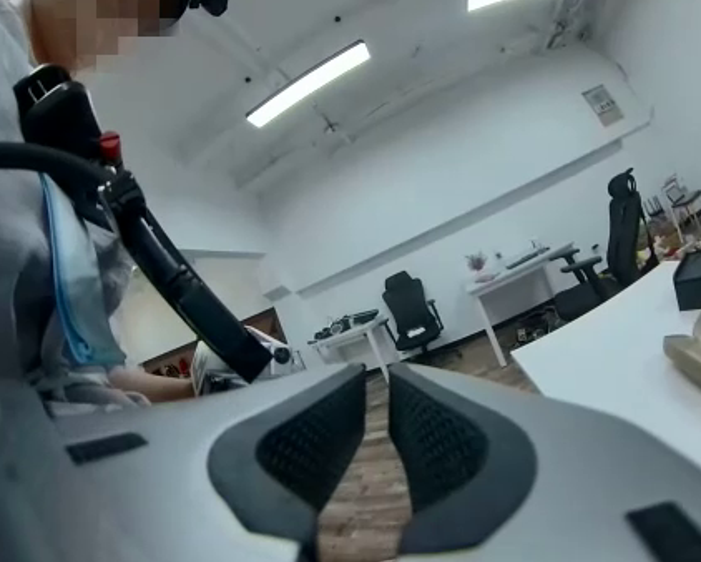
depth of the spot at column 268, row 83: 1.89 meters
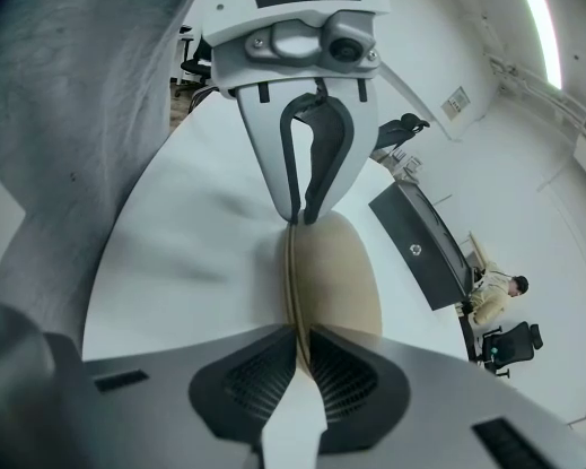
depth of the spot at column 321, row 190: 0.12 meters
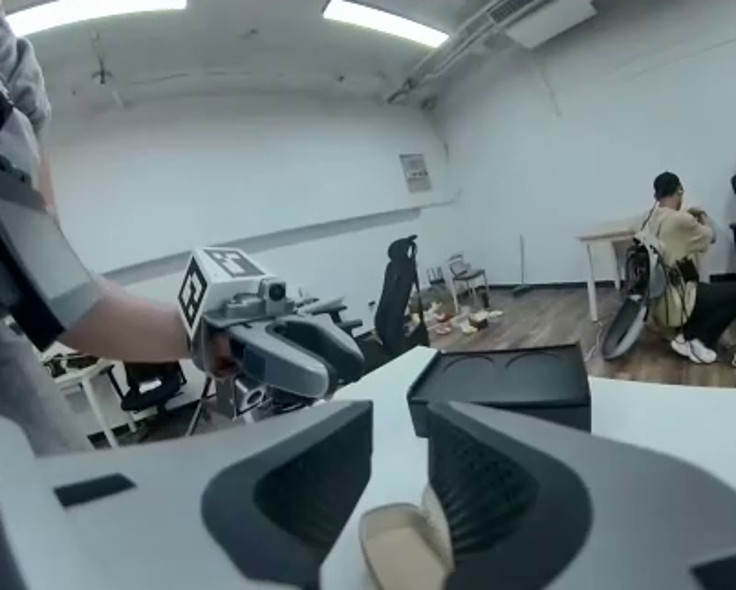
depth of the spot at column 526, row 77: 2.31 meters
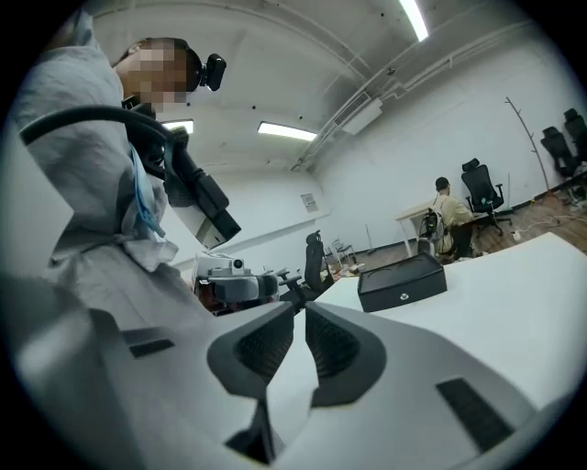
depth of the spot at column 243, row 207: 2.79 meters
